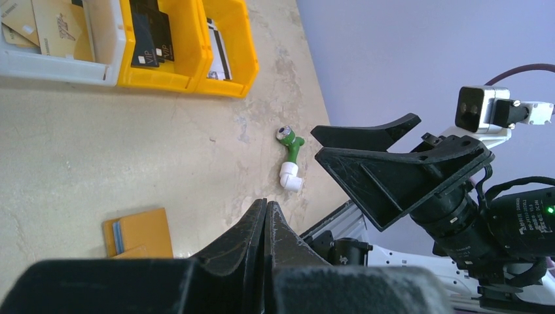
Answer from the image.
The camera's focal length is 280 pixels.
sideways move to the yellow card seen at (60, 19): 269 millimetres left.
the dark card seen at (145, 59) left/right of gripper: Left.
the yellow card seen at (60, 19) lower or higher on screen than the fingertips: Higher.
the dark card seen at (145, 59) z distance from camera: 424 millimetres.
